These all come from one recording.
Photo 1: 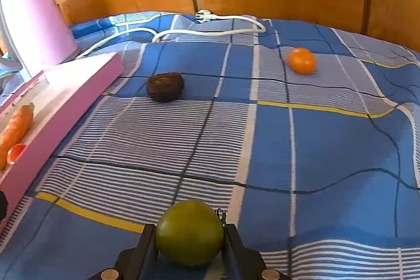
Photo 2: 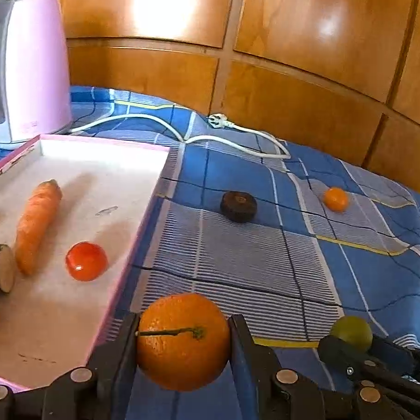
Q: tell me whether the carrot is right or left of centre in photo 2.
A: left
